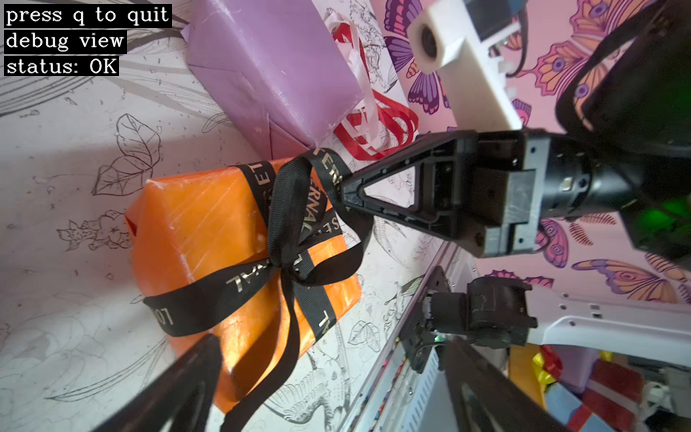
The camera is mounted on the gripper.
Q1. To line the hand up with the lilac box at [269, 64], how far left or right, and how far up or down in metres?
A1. Left by 0.054 metres, up by 0.100 metres

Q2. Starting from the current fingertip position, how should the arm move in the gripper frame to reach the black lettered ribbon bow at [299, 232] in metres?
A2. Left by 0.023 metres, up by 0.002 metres, forward by 0.079 metres

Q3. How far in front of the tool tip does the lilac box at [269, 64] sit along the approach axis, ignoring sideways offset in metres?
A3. 0.174 metres

